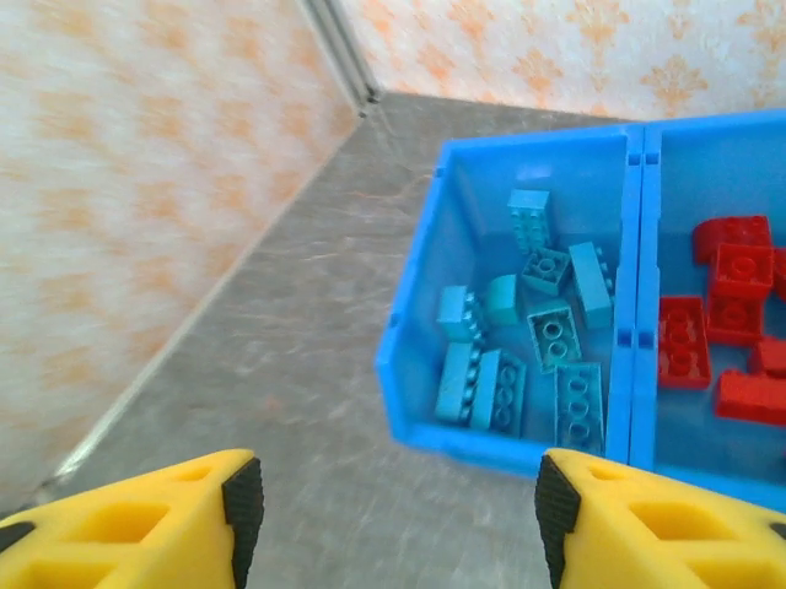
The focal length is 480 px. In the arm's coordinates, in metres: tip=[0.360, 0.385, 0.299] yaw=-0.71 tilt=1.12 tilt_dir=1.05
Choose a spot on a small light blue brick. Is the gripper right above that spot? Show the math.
Small light blue brick: at (547, 269)
Where the gripper would land: (559, 584)
Gap right in the picture ≈ 0.036 m (measured in the arm's xy plane; from this camera angle, the point appears left of the landing spot)
Gap up in the picture ≈ 0.231 m
Picture right, in the arm's axes = (cos(yaw), sin(yaw)) = (cos(-0.71), sin(-0.71)) = (0.758, -0.652)
Picture up, in the arm's axes = (-sin(yaw), cos(yaw)) = (0.652, 0.758)
Move = gap right * picture right + gap up * picture up = 0.036 * (0.758, -0.652) + 0.231 * (0.652, 0.758) = (0.178, 0.152) m
New position = tip + move = (0.360, 0.385) + (0.178, 0.152) = (0.538, 0.537) m
Distance to move = sqrt(0.178^2 + 0.152^2) = 0.234 m
Lined up (within 0.02 m)? 0.234 >= 0.02, so no
